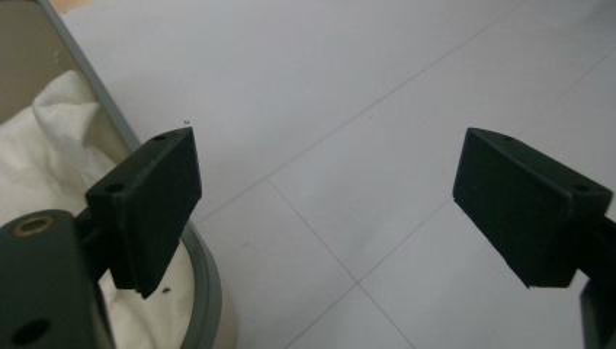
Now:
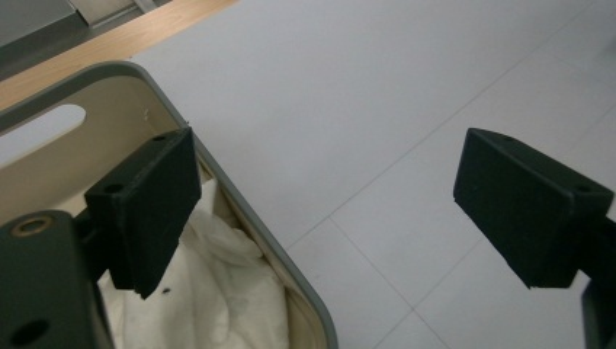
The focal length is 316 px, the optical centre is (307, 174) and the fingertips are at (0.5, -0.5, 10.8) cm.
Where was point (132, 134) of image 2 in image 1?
[44, 78]
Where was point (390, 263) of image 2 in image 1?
[334, 231]
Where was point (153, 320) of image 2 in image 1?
out of view
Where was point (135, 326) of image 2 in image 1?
out of view
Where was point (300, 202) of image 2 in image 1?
[234, 162]
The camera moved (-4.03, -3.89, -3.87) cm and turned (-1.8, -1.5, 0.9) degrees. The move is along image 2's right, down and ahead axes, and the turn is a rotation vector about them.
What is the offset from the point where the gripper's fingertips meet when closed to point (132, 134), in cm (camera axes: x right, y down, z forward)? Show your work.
Same point in image 1: (44, 78)
Lens distortion: small
With the camera's turn undone = (44, 78) rotated by (1.8, 1.5, -0.9) degrees = (54, 73)
Shift in x = 54 - 132 = -78 px
Pixels from centre = 54 - 307 = -253 px
Depth = (focal length · move right - pixels from centre · move ahead) / shift = (316 · (-4.03) - (-253) · (-3.87)) / (-78) = (-1273.48 - 979.11) / (-78) = -2252.59 / (-78) = 28.9 cm
Right of the camera ≈ -16.2 cm
Down from the camera ≈ -3.7 cm
Offset = (right, down, depth) - fingertips = (-16.2, -3.7, 28.9) - (0.5, -0.5, 10.8) = (-16.7, -3.2, 18.1) cm
Is that point where the fingertips would close? no
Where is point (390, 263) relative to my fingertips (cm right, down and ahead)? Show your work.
Same point in image 1: (334, 231)
Lens distortion: small
With the camera's turn undone = (334, 231) rotated by (1.8, 1.5, -0.9) degrees = (343, 220)
Shift in x = 343 - 390 = -47 px
Pixels from centre = 343 - 307 = 36 px
Depth = (focal length · move right - pixels from centre · move ahead) / shift = (316 · (-4.03) - 36 · (-3.87)) / (-47) = (-1273.48 - (-139.32)) / (-47) = -1134.16 / (-47) = 24.1 cm
Right of the camera = (x - centre x) · depth / focal length = (390 - 307) · 24.1 / 316 = 6.3 cm
Down from the camera = (y - centre y) · depth / focal length = (263 - 174) · 24.1 / 316 = 6.8 cm
Offset = (right, down, depth) - fingertips = (6.3, 6.8, 24.1) - (0.5, -0.5, 10.8) = (5.8, 7.3, 13.3) cm
Is that point where the fingertips would close? no
